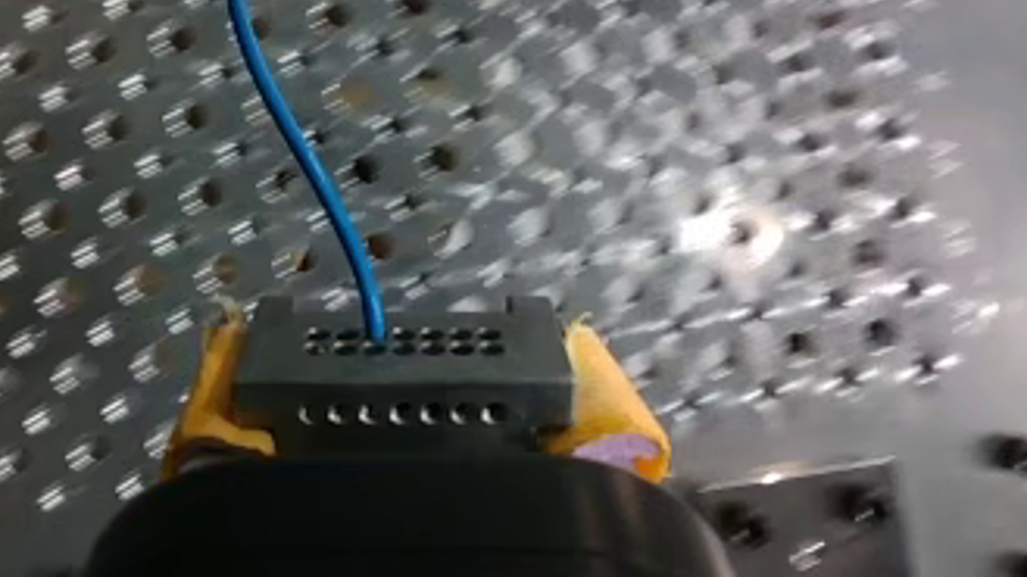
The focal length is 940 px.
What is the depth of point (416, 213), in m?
0.23
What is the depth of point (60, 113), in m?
0.23
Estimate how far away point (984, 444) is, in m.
0.23
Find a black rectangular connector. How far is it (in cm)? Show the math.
Location: (460, 388)
Opposite edges: (238, 378), (569, 375)
Apparent size = √((569 - 238)² + (378 - 375)²) = 331 px
True size ≈ 4.0 cm
Depth = focal length × true size / apparent size = 940 × 4.0 / 331 = 11.4 cm
